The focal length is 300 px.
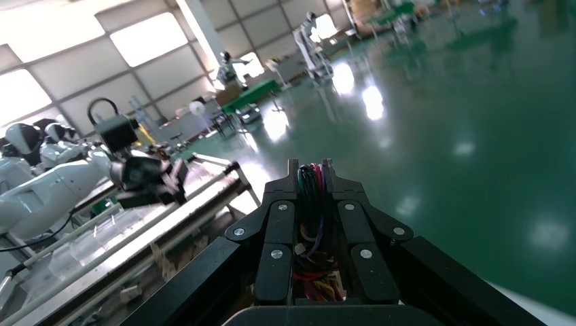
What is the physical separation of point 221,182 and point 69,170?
767 millimetres

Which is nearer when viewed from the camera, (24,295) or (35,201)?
(35,201)

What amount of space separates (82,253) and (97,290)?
40.6 cm

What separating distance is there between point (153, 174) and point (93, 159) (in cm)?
25.5

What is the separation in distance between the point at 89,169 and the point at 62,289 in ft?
2.248

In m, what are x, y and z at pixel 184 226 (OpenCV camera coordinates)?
(-0.442, 0.252, 1.237)

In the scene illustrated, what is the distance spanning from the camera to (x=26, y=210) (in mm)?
590

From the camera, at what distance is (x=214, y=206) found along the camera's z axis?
1.306m

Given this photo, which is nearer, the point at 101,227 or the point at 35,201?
the point at 35,201

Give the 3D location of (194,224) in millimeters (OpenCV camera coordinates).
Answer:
(-405, 248, 1257)

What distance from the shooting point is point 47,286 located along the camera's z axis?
1.263 m

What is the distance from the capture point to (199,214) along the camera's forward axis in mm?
1273

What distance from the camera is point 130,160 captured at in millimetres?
503

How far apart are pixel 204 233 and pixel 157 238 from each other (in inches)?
32.43

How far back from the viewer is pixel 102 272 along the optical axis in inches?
44.38

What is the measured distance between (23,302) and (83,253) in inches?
10.27

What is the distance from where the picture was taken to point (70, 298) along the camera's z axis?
106.2 cm

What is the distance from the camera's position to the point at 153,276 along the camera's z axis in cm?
177.3

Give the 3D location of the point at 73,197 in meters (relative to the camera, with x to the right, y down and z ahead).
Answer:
(-0.466, 0.067, 0.632)

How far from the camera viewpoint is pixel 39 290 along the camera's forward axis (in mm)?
1259
